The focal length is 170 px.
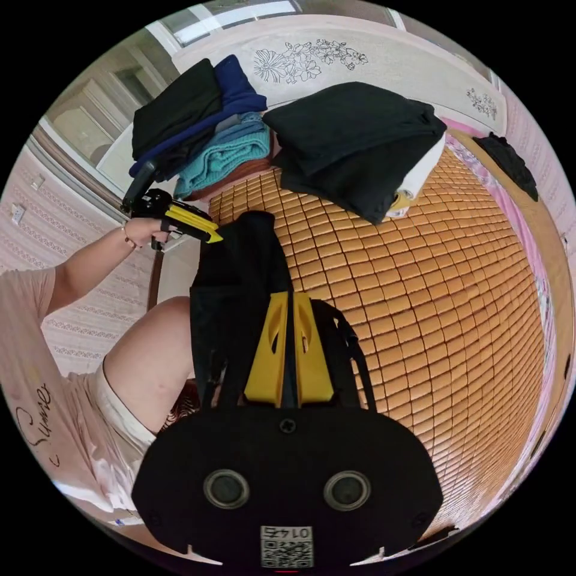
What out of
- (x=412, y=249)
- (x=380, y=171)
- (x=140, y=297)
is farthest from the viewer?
(x=140, y=297)

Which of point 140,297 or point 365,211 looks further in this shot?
point 140,297

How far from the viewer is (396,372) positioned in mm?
234

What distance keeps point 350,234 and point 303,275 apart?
0.127 metres

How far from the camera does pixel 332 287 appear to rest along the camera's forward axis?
302 mm

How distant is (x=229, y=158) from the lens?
1.025ft

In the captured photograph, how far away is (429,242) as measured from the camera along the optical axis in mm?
265

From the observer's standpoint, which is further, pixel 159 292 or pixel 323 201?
pixel 159 292

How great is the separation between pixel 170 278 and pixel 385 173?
154.2 cm

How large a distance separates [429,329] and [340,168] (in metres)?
0.326

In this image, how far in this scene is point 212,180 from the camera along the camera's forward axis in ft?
1.148

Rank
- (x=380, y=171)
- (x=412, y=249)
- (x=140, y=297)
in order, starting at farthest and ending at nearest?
(x=140, y=297) → (x=412, y=249) → (x=380, y=171)

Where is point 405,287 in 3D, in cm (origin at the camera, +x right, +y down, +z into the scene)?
(21.5, -1.2, 26.5)

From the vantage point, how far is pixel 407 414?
0.204 meters

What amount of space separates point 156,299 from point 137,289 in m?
0.201

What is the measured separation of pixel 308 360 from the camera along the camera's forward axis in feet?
0.239

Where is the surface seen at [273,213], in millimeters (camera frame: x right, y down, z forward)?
(-36, -195, 381)

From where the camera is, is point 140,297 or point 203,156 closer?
point 203,156

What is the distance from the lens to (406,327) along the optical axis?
24.8 centimetres

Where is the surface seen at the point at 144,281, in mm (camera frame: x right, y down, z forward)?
(-1168, -102, 1074)

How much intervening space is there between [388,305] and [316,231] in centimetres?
20.4

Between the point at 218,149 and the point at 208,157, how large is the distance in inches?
1.51

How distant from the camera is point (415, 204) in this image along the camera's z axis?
0.943 feet
